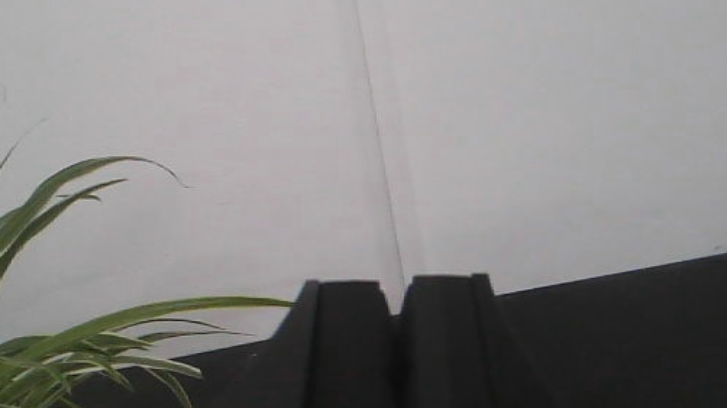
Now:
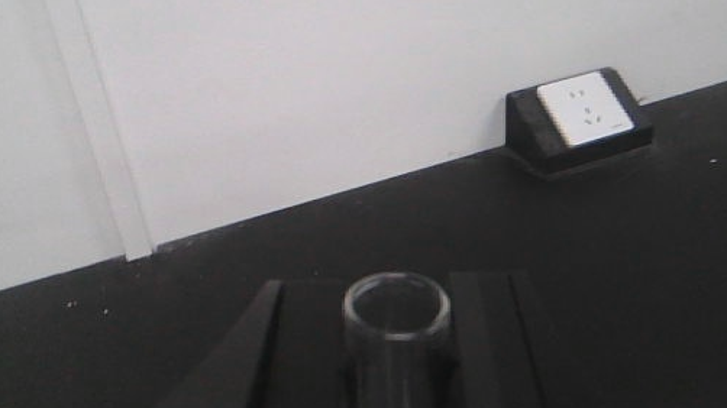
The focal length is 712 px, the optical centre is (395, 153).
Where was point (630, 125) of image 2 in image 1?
out of view
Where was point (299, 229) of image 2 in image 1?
[564, 305]
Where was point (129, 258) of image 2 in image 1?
hidden
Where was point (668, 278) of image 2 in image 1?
out of view
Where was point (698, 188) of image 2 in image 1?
out of view
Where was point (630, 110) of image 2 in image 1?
out of view
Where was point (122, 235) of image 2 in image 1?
hidden
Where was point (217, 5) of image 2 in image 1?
[507, 98]
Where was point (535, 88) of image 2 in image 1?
out of view
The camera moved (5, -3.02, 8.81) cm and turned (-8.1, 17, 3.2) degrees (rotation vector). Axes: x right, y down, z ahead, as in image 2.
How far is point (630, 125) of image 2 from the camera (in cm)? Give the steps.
Match in image 1: out of view, so can't triangulate
Depth: about 81.5 cm
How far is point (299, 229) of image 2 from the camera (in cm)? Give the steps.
Match in image 1: (564, 305)
Lens distortion: small
Corrected for the turn = (564, 305) rotated by (8.1, -17, -3.2) degrees = (353, 196)
Shift in x = 353 - 299 = 54 px
Pixels from centre = 353 - 395 = -42 px
Depth = (focal length * move right - pixels from centre * move ahead) / shift = (712 * 5 - (-42) * 8.81) / 54 = (3560 - (-370.02)) / 54 = 3930.02 / 54 = 72.8 cm
